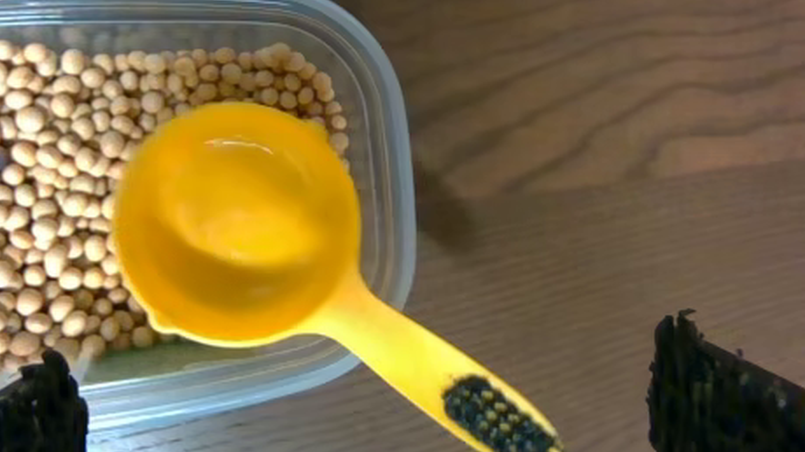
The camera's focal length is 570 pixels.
What translation, sideways and vertical only, points the jaws at the bowl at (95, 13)? Give it in centimetres. Number only. Positive means left and down. Answer: (6.9, -5.2)
From the tips of the fingers, how far is it to the yellow scoop? Give it in centimetres. Number only. Answer: 7.5
What forward distance along the gripper's pointing direction separates the fingertips from the bowl? Give it in centimetres. Number only. Answer: 8.7
